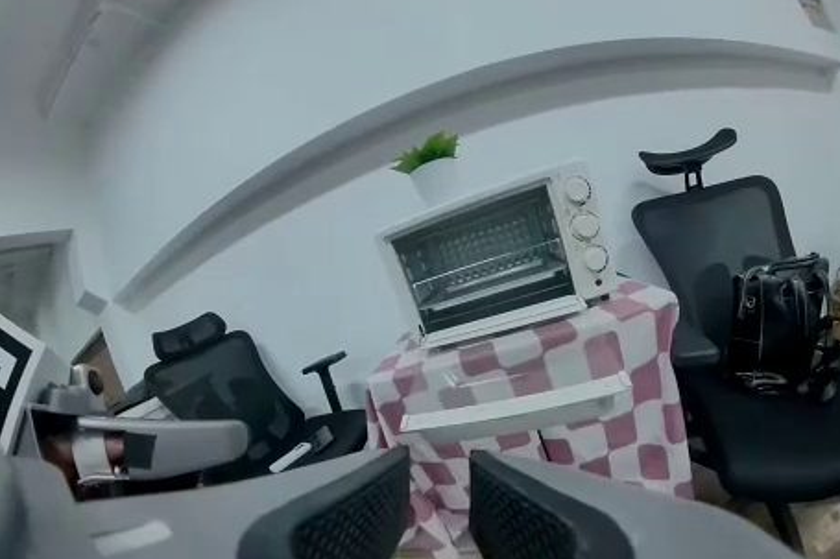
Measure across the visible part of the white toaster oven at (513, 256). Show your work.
Real size: about 40.1 cm
Endpoints: (397, 295), (601, 228)
Size in pixels = sqrt((601 - 397)^2 + (295 - 228)^2) = 215 px
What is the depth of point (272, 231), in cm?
109.8
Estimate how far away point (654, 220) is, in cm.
73.5
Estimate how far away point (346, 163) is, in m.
0.979
